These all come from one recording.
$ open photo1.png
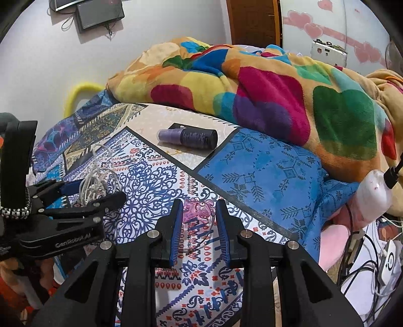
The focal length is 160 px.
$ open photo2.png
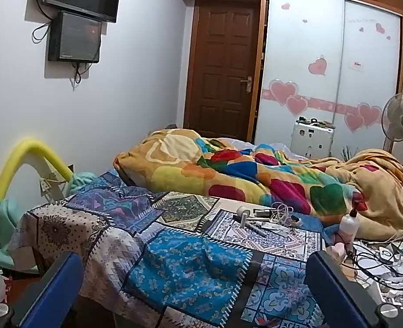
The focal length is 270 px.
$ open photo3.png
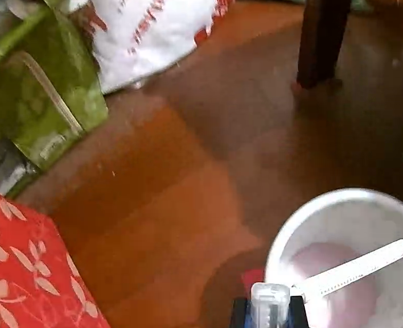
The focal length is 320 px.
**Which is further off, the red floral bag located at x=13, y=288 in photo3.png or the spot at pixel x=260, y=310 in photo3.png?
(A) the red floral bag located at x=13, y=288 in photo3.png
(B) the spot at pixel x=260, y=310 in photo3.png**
(A) the red floral bag located at x=13, y=288 in photo3.png

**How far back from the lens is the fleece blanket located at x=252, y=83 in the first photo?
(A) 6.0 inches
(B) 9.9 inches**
(B) 9.9 inches

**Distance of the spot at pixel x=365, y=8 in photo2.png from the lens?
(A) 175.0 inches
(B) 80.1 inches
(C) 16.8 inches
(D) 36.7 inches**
(B) 80.1 inches

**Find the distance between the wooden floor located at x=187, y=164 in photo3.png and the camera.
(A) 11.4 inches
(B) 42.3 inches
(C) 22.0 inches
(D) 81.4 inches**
(C) 22.0 inches

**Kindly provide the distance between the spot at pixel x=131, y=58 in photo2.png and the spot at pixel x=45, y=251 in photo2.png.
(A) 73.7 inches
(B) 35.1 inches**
(A) 73.7 inches

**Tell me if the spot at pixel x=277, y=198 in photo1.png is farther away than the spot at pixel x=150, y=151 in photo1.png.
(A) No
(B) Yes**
(A) No

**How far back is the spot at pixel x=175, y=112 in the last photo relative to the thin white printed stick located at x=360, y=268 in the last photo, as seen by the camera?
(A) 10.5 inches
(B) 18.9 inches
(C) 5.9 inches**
(B) 18.9 inches

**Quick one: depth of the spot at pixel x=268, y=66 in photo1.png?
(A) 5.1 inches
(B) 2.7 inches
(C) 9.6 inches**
(C) 9.6 inches

